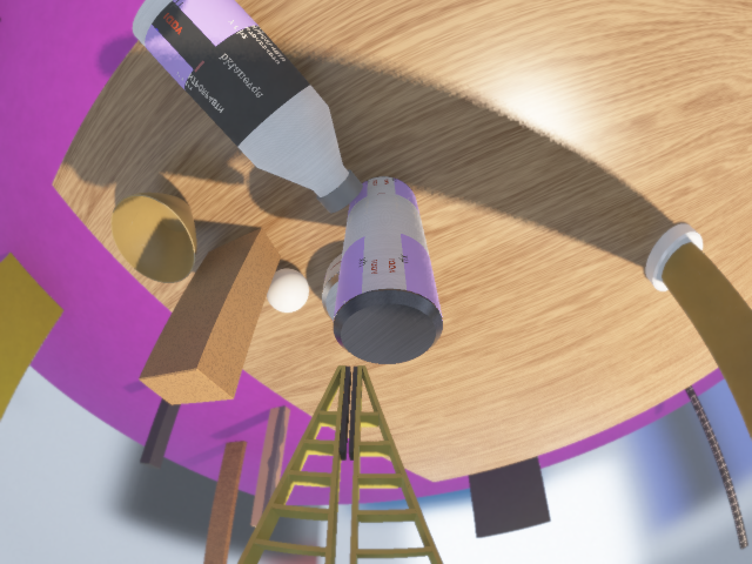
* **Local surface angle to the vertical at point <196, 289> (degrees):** 0
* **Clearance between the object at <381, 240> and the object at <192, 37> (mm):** 6
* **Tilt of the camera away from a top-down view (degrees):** 41
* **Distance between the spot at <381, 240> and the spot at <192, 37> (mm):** 155
